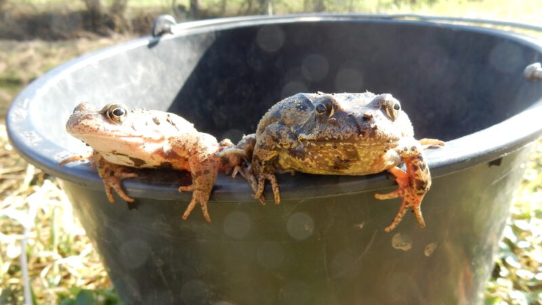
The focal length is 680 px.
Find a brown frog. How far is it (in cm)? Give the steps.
Position in the image: (343, 145)
Edges: (225, 151), (440, 145)
Size in pixels = sqrt((440 - 225)**2 + (151 - 145)**2) = 215 px
True size ~ 7.0 cm
Depth = focal length * true size / size in pixels = 680 * 7.0 / 215 = 22.1 cm
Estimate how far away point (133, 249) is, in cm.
25.2
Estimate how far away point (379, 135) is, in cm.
20.7
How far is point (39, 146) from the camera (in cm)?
24.5
